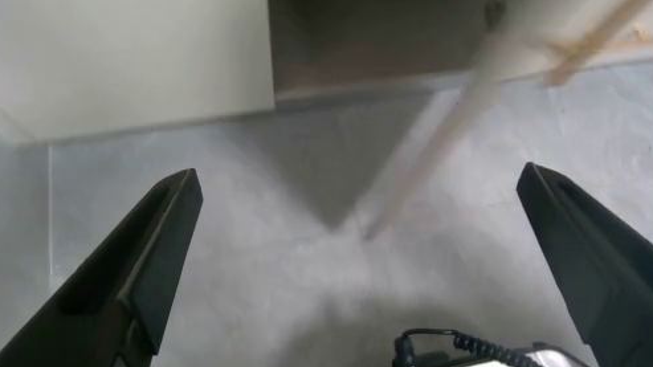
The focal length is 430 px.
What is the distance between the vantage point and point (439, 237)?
80.9 cm

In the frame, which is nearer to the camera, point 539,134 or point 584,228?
point 584,228

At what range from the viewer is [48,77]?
51.7cm

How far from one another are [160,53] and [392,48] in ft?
1.29

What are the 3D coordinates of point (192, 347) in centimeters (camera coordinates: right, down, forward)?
(-22.2, 27.3, 71.0)

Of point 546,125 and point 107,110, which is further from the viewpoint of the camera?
point 546,125

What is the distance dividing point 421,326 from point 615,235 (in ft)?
2.33

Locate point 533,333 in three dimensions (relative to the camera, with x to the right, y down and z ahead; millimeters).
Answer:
(381, 275, 779)

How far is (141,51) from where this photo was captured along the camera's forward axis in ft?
1.67

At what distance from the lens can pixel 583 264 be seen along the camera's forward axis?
98mm

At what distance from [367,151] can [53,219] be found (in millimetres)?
561

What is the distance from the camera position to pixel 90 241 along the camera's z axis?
0.74 metres

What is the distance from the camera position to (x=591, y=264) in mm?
95

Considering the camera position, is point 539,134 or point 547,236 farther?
point 539,134

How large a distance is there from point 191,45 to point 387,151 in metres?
0.43

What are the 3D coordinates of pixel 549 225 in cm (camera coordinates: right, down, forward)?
(5.9, 1.1, 11.4)

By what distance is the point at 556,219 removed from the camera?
0.11m

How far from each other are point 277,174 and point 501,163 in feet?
1.46

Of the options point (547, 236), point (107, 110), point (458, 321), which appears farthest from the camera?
point (458, 321)

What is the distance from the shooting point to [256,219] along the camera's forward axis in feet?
2.54

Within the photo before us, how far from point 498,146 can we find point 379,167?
255mm

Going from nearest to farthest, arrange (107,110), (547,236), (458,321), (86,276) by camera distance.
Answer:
1. (86,276)
2. (547,236)
3. (107,110)
4. (458,321)

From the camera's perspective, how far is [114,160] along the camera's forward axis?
0.76 meters
